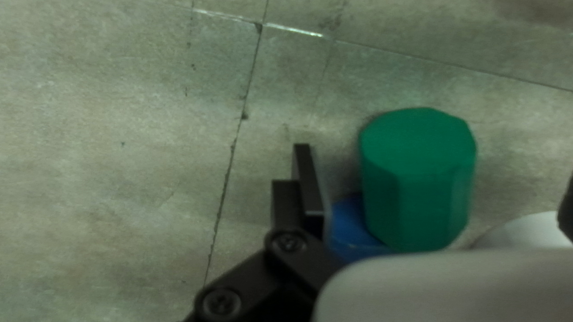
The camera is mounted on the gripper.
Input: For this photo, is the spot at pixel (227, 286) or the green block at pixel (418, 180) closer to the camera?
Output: spot at pixel (227, 286)
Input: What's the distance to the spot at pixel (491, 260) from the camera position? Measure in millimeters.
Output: 84
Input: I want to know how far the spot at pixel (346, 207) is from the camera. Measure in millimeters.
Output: 199
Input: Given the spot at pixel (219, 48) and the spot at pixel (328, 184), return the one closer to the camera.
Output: spot at pixel (219, 48)
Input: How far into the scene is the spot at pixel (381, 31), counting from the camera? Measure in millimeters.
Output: 156
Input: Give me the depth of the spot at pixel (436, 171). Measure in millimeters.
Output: 149
